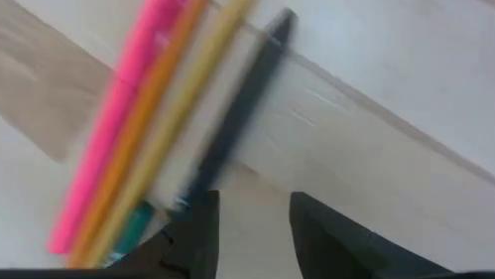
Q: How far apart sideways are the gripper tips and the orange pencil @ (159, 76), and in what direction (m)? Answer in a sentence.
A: The side-to-side move that centers the gripper on the orange pencil @ (159, 76) is 0.035 metres left.
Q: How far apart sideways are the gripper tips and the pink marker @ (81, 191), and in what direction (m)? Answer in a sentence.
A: The side-to-side move that centers the gripper on the pink marker @ (81, 191) is 0.069 metres left.
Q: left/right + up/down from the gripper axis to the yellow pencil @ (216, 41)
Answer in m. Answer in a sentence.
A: In the tool frame, pointing the fingers straight at the yellow pencil @ (216, 41) calls for a shift of 0.013 metres left and 0.051 metres up.
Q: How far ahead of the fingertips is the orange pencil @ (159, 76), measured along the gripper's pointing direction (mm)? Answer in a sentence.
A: Measured along the approach axis, the fingertips are short of the orange pencil @ (159, 76) by 28 millimetres.
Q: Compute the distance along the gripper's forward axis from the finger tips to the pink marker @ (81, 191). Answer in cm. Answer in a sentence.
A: The axial distance from the jaws to the pink marker @ (81, 191) is 2.0 centimetres.
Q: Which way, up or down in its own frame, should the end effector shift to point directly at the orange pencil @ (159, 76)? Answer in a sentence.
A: To aim directly at the orange pencil @ (159, 76), the end effector must shift, in its own frame, up.
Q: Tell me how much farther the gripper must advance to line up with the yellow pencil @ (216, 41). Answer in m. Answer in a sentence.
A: The forward distance from the fingertips along the gripper's axis to the yellow pencil @ (216, 41) is 0.030 metres.
